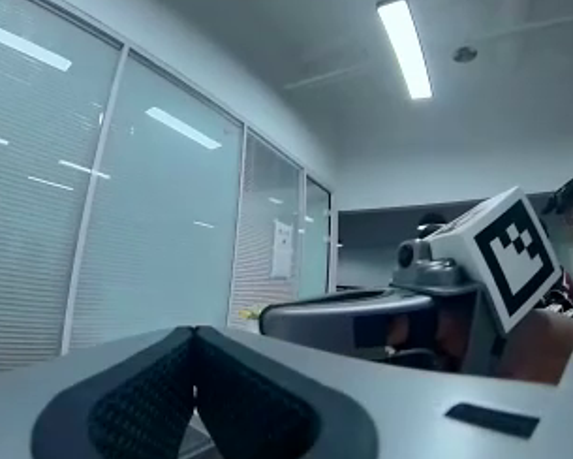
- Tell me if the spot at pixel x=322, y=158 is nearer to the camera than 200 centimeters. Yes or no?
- No
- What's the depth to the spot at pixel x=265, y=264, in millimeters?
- Around 2299 millimeters
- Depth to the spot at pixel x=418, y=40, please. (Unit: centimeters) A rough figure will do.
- Around 176 centimeters
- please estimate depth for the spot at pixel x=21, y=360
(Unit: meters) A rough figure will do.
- Around 0.75 meters
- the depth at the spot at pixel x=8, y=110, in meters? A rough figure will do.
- Around 0.67 meters
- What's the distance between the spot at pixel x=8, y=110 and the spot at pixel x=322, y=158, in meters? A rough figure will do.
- Around 3.28 meters
